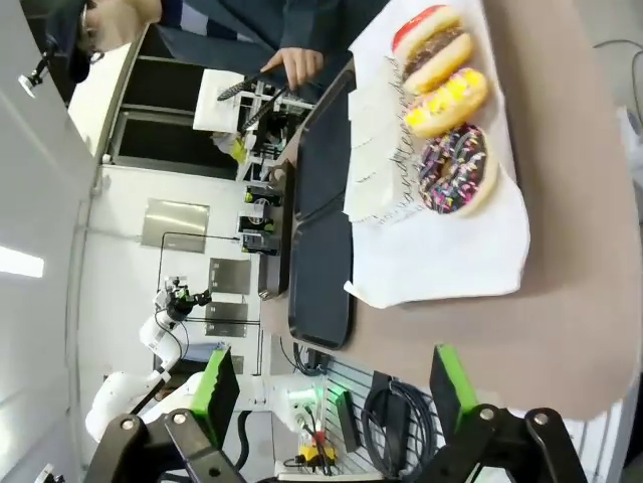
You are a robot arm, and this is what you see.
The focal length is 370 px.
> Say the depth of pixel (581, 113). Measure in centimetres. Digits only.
20.8
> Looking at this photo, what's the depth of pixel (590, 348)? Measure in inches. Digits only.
7.6
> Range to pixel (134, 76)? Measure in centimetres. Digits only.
379.0
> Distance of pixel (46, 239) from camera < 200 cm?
no
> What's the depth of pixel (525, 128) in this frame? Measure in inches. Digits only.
10.4
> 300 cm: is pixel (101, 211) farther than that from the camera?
yes
